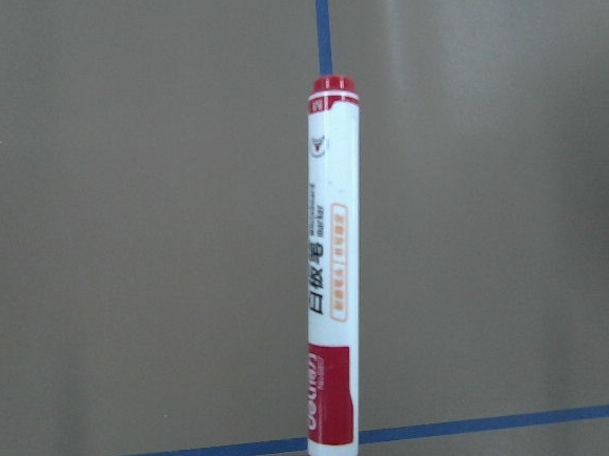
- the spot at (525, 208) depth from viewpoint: 40.2 cm
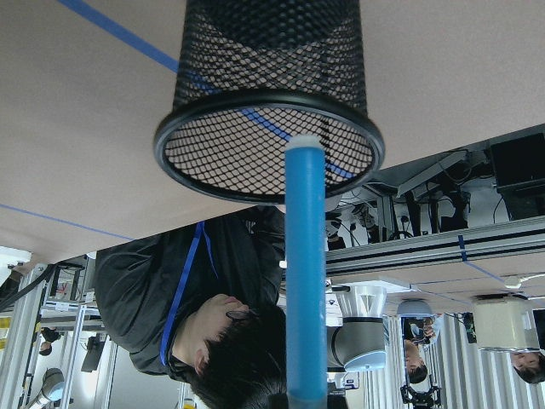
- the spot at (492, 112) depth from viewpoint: 28.7 cm
